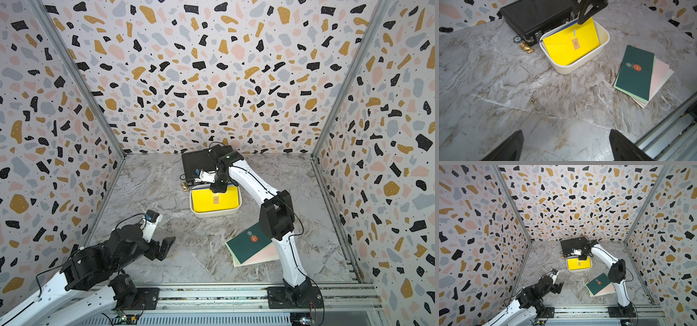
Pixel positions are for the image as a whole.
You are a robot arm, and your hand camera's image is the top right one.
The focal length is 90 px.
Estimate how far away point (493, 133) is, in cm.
25.4
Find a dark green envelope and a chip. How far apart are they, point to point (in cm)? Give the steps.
Dark green envelope: pixel (634, 72), depth ≈ 34.2 cm
Chip: pixel (518, 39), depth ≈ 39.5 cm
Gap across the image ≈ 49.1 cm
Depth gap = 39.5 - 34.2 = 5.3 cm
Total distance = √(gap across the image² + depth gap²) = √(49.1² + 5.3²) = 49.4 cm
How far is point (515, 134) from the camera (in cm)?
8.6
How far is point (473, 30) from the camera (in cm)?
41.2
